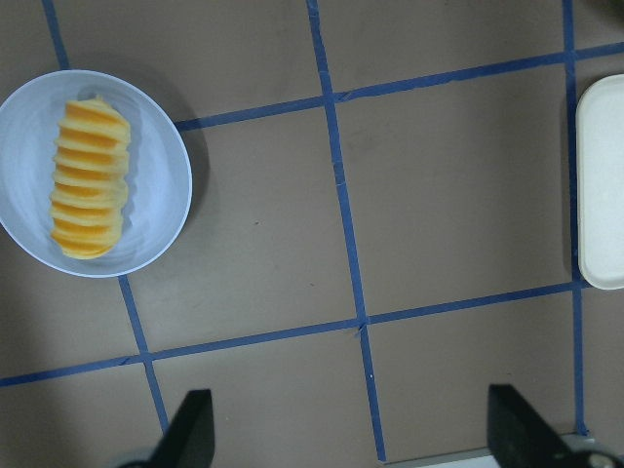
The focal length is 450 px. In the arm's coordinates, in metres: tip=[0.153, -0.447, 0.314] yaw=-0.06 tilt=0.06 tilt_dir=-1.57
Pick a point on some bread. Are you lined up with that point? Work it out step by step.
Bread: at (90, 177)
Spot straight below the gripper: (324, 235)
Error right in the picture ≈ -0.216 m
Error up in the picture ≈ 0.068 m
Picture right, in the arm's axes = (cos(yaw), sin(yaw)) = (cos(-0.06), sin(-0.06)) = (0.998, -0.060)
Picture up, in the arm's axes = (-sin(yaw), cos(yaw)) = (0.060, 0.998)
Move = error right * picture right + error up * picture up = -0.216 * (0.998, -0.060) + 0.068 * (0.060, 0.998) = (-0.211, 0.081) m
Target = tip + move = (0.153, -0.447) + (-0.211, 0.081) = (-0.058, -0.366) m
Length of the move = sqrt((-0.211)^2 + 0.081^2) = 0.226 m
Lined up (within 0.02 m)? 0.226 >= 0.02, so no
